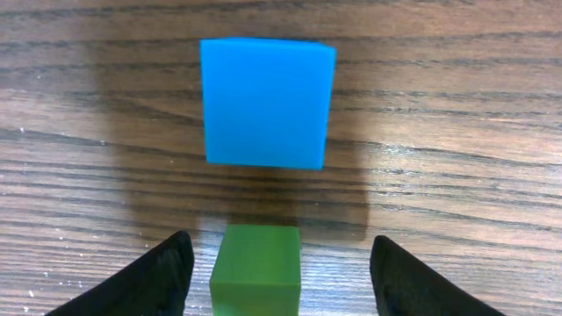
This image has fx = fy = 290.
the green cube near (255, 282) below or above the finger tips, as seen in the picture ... below
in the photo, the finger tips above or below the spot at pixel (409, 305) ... above
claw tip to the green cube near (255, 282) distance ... 2.1 cm
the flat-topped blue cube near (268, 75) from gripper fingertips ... 6.1 cm
